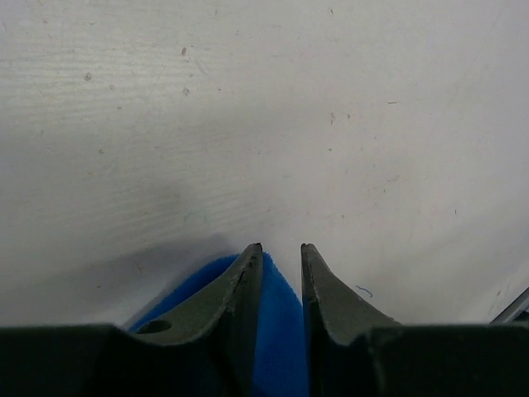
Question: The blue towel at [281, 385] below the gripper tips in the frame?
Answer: Yes.

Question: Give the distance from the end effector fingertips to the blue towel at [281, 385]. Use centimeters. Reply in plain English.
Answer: Straight-line range from the fingertips to the blue towel at [281, 385]: 10.3 cm.

